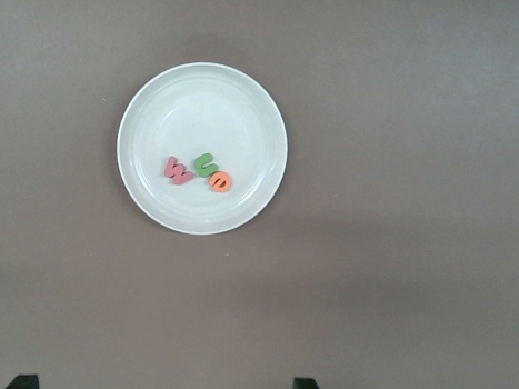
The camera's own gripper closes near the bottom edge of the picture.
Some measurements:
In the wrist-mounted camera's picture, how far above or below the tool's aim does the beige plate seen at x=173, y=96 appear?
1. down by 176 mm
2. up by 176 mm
2.
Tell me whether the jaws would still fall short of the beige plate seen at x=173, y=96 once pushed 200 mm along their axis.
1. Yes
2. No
1.
